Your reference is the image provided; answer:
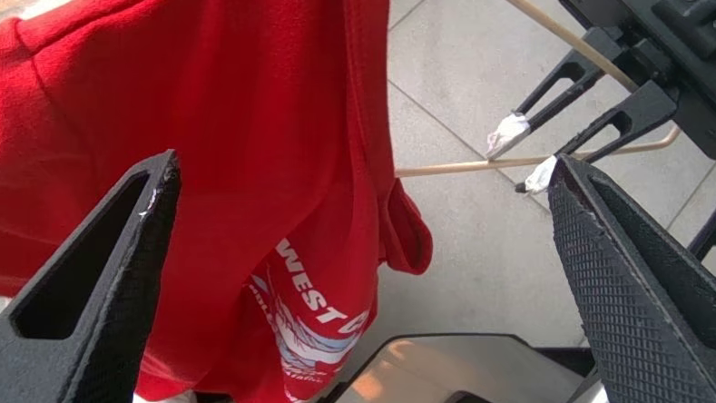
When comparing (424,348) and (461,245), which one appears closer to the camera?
(424,348)

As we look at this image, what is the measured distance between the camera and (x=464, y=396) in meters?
0.69

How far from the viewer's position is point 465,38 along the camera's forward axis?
3.764ft

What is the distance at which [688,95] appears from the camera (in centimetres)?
27.8

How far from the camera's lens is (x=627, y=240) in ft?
0.32

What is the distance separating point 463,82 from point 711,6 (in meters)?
0.88

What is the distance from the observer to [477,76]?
1.13 metres

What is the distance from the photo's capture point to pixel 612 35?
29.0 centimetres

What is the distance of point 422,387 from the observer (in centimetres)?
68.2

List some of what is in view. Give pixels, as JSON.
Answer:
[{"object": "garment", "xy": [113, 114]}]

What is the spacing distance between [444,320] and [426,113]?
0.37 metres

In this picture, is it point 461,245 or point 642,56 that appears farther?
point 461,245

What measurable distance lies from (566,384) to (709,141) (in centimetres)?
48.9

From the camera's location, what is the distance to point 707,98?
266 millimetres

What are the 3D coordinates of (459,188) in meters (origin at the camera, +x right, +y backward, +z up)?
(0.172, -1.042, 0.023)

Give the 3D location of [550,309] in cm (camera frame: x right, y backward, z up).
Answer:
(31.0, -98.9, -17.5)

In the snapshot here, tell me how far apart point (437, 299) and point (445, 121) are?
1.076 feet
